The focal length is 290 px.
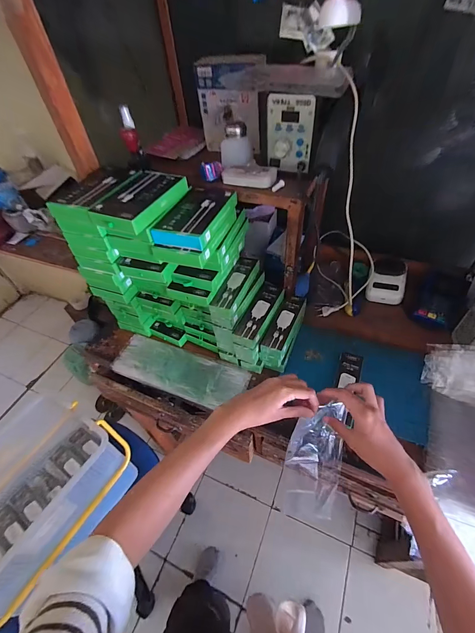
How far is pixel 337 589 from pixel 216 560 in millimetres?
409

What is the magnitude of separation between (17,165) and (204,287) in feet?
3.510

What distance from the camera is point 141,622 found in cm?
89.0

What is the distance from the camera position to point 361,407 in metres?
0.390

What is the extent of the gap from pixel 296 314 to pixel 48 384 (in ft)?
4.599

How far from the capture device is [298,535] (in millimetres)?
1045

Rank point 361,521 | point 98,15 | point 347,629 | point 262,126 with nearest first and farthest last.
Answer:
point 262,126
point 98,15
point 347,629
point 361,521

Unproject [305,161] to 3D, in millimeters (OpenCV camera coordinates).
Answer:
(120, -273, 510)

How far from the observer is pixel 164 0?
1.944ft

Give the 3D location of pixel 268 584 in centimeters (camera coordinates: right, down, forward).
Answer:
(10.4, 89.8, 96.7)

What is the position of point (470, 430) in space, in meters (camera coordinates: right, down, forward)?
(0.380, 0.186, 0.471)

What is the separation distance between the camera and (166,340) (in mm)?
673

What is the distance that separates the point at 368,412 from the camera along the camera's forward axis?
0.386 metres

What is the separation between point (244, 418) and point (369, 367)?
35.2 centimetres

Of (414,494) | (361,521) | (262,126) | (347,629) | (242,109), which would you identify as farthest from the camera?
(361,521)

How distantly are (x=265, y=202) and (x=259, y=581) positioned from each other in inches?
46.55

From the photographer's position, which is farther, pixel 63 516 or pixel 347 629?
pixel 347 629

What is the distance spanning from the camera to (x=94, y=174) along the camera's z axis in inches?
21.88

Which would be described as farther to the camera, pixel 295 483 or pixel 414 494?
pixel 295 483

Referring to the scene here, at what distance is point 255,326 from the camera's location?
0.569 m

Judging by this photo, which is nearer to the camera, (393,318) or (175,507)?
(175,507)

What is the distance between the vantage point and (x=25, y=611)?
24.8 centimetres

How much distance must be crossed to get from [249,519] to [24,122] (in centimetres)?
167.2
